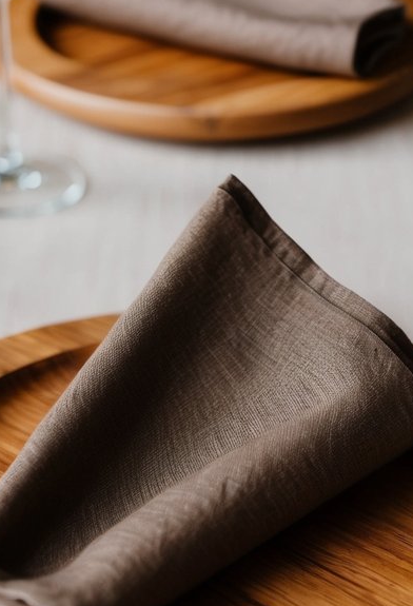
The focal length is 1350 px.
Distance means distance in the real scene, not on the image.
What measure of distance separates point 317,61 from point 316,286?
0.34 metres

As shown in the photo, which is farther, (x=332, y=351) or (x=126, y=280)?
(x=126, y=280)

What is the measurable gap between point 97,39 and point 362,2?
201 mm

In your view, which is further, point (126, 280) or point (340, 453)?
point (126, 280)

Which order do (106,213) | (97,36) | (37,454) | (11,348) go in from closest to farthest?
(37,454), (11,348), (106,213), (97,36)

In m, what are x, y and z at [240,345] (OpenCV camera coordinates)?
(0.01, 0.02, 0.58)

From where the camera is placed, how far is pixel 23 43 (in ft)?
3.19

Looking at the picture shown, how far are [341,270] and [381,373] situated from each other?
0.70 ft

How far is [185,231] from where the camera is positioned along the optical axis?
59cm

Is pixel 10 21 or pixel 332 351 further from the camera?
pixel 10 21

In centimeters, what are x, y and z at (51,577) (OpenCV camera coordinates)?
(-5, 10, 47)

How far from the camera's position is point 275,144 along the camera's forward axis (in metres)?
0.89

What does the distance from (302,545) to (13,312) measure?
25 cm

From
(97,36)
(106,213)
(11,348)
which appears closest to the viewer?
(11,348)

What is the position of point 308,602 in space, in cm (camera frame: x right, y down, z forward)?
(4, 11, 51)

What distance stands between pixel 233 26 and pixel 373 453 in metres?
0.44

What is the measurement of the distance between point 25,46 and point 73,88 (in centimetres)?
8

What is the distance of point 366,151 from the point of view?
2.91 feet

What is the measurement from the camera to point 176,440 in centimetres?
55

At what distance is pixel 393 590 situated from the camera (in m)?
0.52

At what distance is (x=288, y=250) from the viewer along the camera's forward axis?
59cm

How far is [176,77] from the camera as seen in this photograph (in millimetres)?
926

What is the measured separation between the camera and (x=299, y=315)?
0.58m
